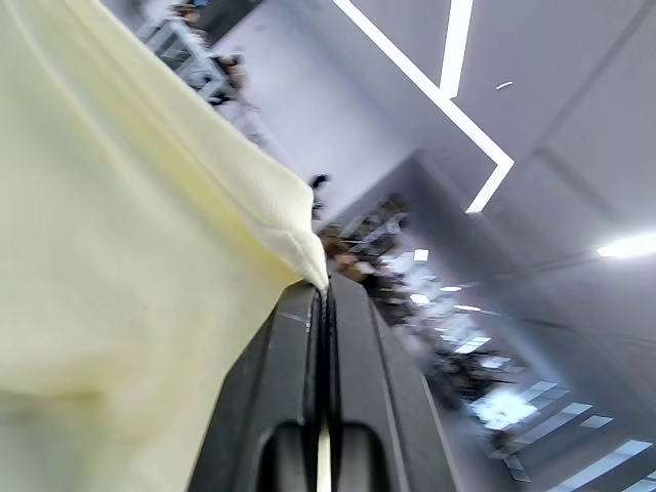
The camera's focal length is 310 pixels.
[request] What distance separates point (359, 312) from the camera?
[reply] Its depth is about 72 millimeters.
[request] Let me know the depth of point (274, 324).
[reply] Somewhere near 70 millimeters.
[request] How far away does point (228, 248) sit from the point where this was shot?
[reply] 105 millimeters.
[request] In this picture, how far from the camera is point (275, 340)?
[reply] The camera is 67 millimeters from point (275, 340).
